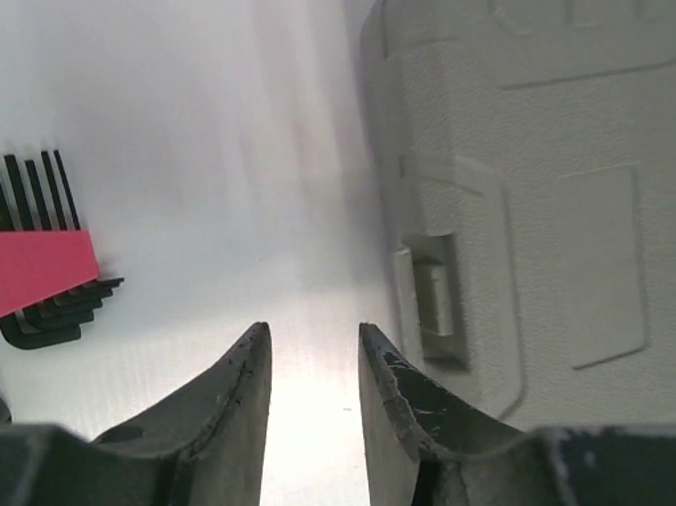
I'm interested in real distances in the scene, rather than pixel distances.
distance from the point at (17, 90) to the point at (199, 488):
5.9 inches
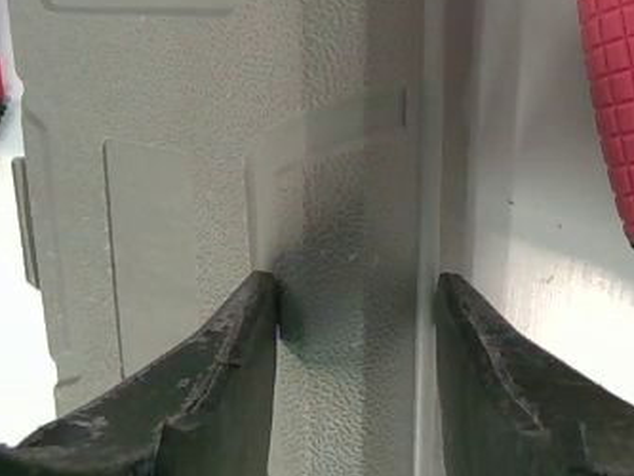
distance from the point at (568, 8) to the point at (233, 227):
3.2 inches
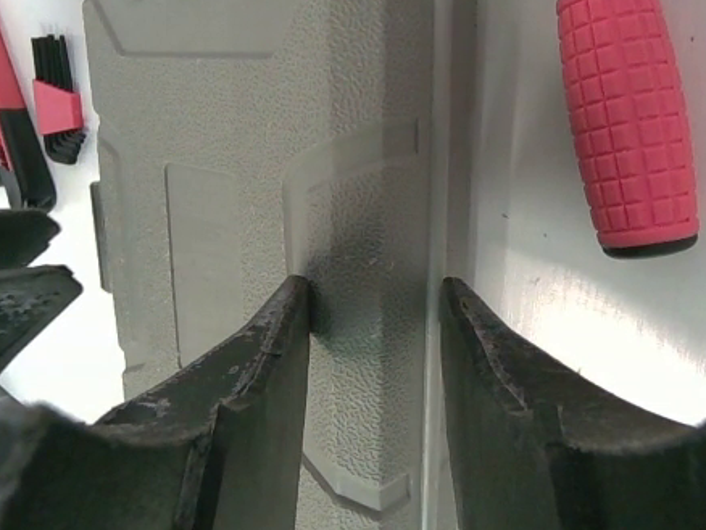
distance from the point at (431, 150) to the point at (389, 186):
0.5 inches
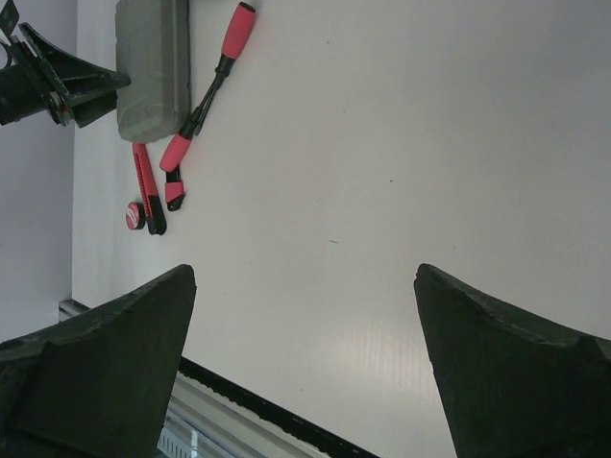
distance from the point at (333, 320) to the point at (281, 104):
8.6 inches
